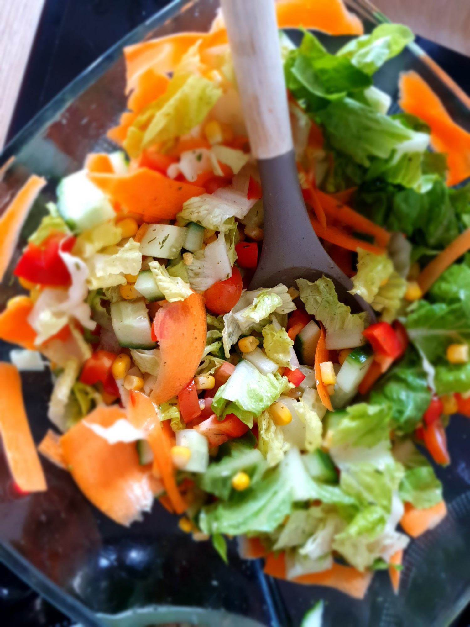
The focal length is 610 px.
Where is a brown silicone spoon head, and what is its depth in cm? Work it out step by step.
Pixel: (294, 237)
Opposite edges: (259, 159), (371, 322)
Span in pixels = sqrt((371 - 259)^2 + (322 - 159)^2) = 198 px
Real span: about 9.3 cm
Depth = focal length * real span / span in pixels = 610 * 9.3 / 198 = 28.7 cm
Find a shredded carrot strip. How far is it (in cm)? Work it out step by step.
Pixel: (318, 360)
Opposite edges: (319, 322), (326, 408)
Span in pixels = sqrt((326 - 319)^2 + (408 - 322)^2) = 86 px
Real span: about 4.3 cm
Depth = focal length * real span / span in pixels = 610 * 4.3 / 86 = 30.5 cm
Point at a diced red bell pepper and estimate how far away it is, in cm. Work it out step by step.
Pixel: (45, 261)
Opposite edges: (22, 277), (74, 239)
Span in pixels = sqrt((74 - 22)^2 + (277 - 239)^2) = 64 px
Real span: about 2.8 cm
Depth = focal length * real span / span in pixels = 610 * 2.8 / 64 = 26.7 cm
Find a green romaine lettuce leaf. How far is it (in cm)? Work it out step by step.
Pixel: (248, 392)
Opposite edges: (212, 408), (285, 376)
Span in pixels = sqrt((285 - 212)^2 + (408 - 376)^2) = 80 px
Real span: about 3.8 cm
Depth = focal length * real span / span in pixels = 610 * 3.8 / 80 = 29.0 cm
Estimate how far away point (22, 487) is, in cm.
28.1
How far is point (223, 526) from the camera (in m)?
0.284
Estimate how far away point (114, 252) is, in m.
0.272
